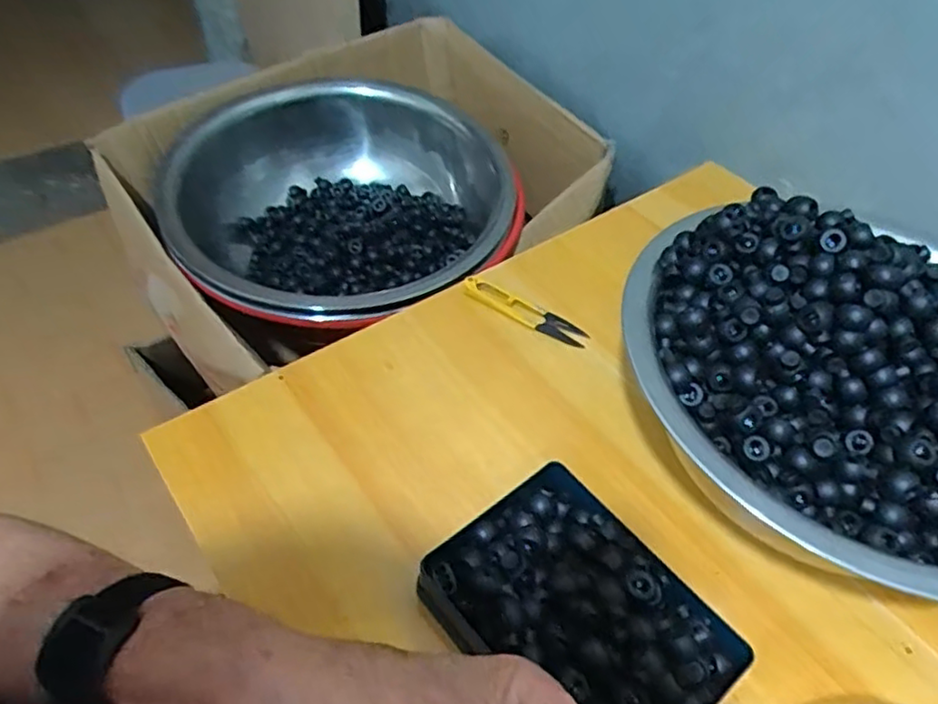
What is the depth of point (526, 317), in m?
0.506
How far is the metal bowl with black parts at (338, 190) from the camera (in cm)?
65.7
